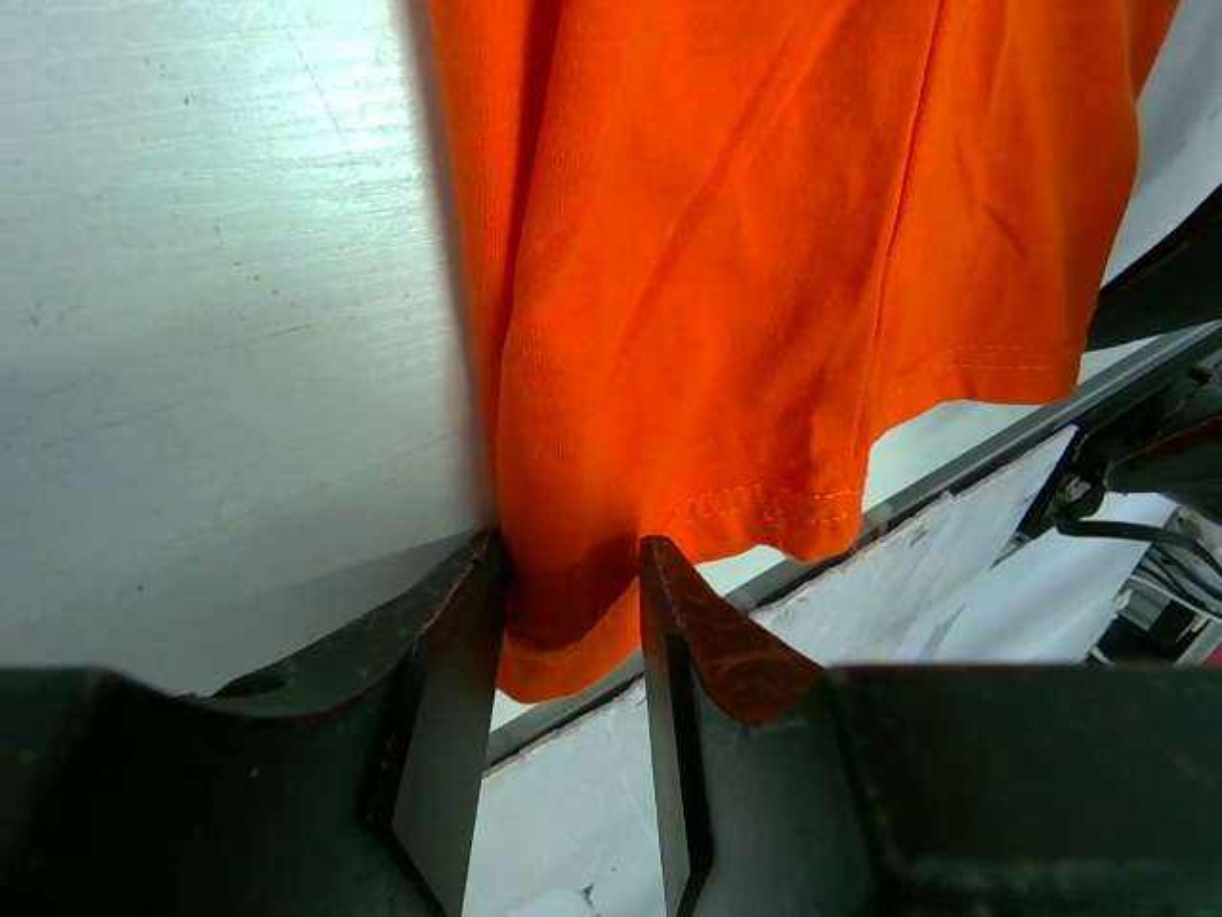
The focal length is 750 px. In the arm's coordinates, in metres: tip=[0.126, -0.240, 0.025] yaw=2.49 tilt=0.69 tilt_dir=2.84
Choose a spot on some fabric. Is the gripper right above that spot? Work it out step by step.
Fabric: pixel (778, 228)
Where the gripper would land: (569, 550)
Gap right in the image ≈ 0.047 m
Gap up in the image ≈ 0.055 m
Image right, in the arm's axes = (cos(yaw), sin(yaw)) = (cos(2.49), sin(2.49)) = (-0.795, 0.606)
Image up, in the arm's axes = (-sin(yaw), cos(yaw)) = (-0.606, -0.795)
Move = gap right × image right + gap up × image up = 0.047 × (-0.795, 0.606) + 0.055 × (-0.606, -0.795) = (-0.071, -0.015) m
Target = tip + move = (0.126, -0.240) + (-0.071, -0.015) = (0.055, -0.255) m
Length of the move = √((-0.071)² + (-0.015)²) = 0.073 m
Lined up (within 0.02 m)? 0.073 ≥ 0.02, so no
